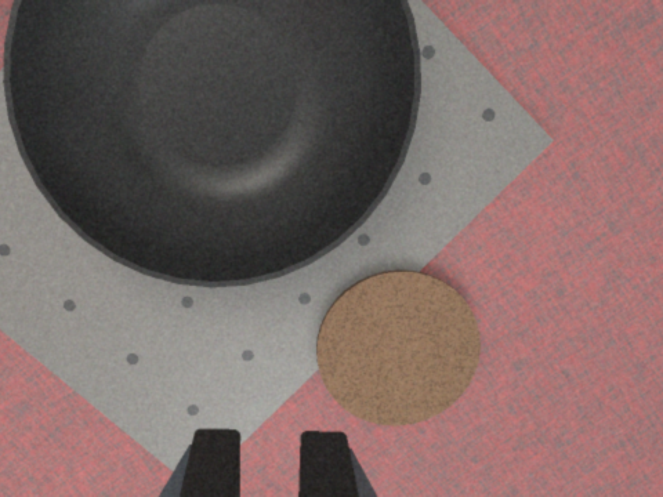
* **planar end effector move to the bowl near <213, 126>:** Left: 3.2 cm / up: 2.7 cm
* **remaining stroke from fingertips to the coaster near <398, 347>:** 27.9 cm
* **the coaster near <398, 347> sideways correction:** Right: 6.8 cm
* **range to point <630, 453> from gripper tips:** 39.3 cm
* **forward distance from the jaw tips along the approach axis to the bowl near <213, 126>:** 27.7 cm
